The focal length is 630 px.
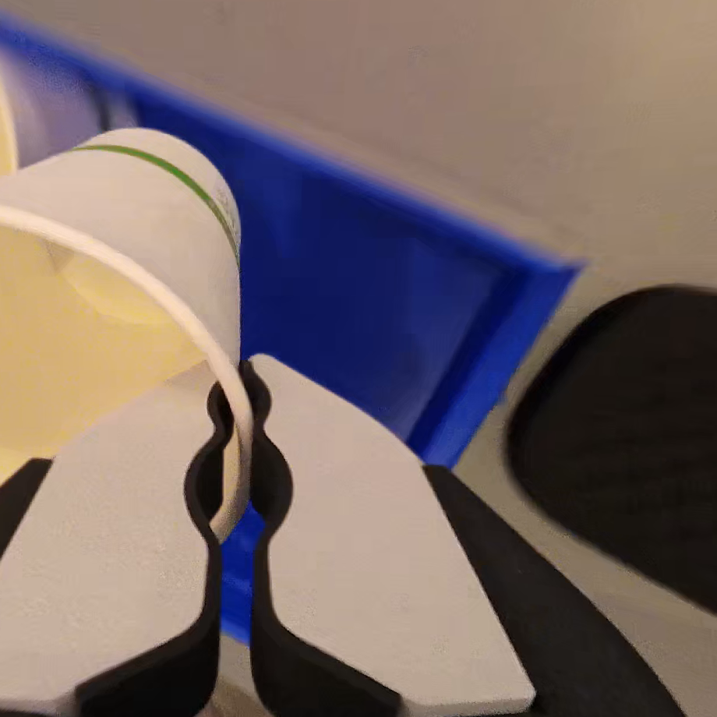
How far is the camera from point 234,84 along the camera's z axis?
30.7cm

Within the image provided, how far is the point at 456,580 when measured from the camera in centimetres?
7.9

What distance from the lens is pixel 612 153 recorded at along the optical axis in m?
0.285

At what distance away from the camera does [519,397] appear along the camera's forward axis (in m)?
0.328

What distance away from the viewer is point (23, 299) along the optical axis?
6.00 inches

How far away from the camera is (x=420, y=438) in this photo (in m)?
0.321

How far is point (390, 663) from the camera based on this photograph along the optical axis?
6.7cm

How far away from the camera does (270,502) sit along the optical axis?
0.102 m

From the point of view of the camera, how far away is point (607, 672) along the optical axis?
7.1 centimetres
